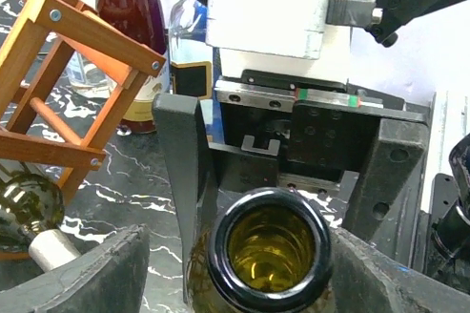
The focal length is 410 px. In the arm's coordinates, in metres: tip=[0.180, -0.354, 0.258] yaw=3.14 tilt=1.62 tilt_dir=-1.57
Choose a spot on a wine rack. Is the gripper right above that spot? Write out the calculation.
Wine rack: pixel (9, 69)
Spot straight below the gripper: (234, 254)
Gap right in the picture ~ -0.155 m
Gap up in the picture ~ 0.162 m
Picture right, in the arm's axes = (cos(yaw), sin(yaw)) = (cos(3.14), sin(3.14)) = (-1.000, 0.002)
Picture up, in the arm's axes = (-sin(yaw), cos(yaw)) = (-0.002, -1.000)
Move = gap right * picture right + gap up * picture up = -0.155 * (-1.000, 0.002) + 0.162 * (-0.002, -1.000) = (0.155, -0.162) m
Target = tip + move = (0.180, -0.354) + (0.155, -0.162) = (0.335, -0.516) m
Distance to move = sqrt(0.155**2 + (-0.162)**2) = 0.224 m
Lined up (within 0.02 m)? 0.224 >= 0.02, so no
